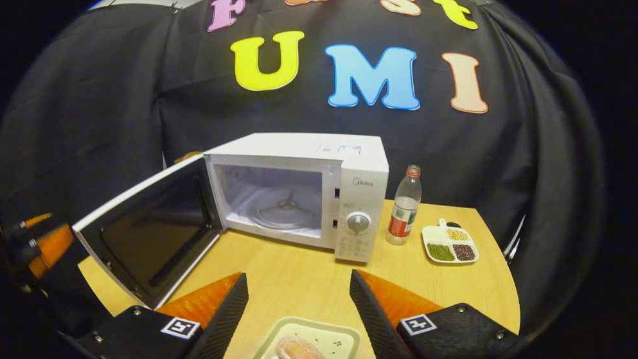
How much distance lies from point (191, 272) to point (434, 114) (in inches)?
36.67

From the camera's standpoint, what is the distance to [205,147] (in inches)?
34.04

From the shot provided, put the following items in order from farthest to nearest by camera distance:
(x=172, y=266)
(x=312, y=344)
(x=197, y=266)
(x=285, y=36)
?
1. (x=285, y=36)
2. (x=197, y=266)
3. (x=172, y=266)
4. (x=312, y=344)

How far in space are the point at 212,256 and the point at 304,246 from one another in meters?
0.23

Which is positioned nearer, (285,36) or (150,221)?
(150,221)

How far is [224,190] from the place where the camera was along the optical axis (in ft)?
1.54

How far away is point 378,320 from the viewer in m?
0.08

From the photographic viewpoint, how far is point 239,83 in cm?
76.1

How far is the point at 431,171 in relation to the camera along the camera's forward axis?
0.72 m

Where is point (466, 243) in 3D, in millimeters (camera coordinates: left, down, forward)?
(-405, 185, 428)

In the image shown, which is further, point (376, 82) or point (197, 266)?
point (376, 82)

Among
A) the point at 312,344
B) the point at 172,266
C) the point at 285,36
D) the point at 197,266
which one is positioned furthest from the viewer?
the point at 285,36

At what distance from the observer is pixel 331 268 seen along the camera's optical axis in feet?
1.33

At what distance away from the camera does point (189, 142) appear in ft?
2.73

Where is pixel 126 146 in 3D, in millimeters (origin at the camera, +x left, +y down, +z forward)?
(961, -218, 691)

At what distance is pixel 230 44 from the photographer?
0.69 m

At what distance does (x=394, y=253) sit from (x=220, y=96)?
967mm

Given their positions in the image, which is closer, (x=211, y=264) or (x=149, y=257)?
(x=149, y=257)

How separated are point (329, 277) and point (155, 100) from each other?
1.14 meters

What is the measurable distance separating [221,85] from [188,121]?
24.8 cm

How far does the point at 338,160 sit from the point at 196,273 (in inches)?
15.81

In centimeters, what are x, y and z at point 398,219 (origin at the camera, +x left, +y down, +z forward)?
(-19.3, 10.6, 46.0)

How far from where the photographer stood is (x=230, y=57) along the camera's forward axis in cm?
71.4
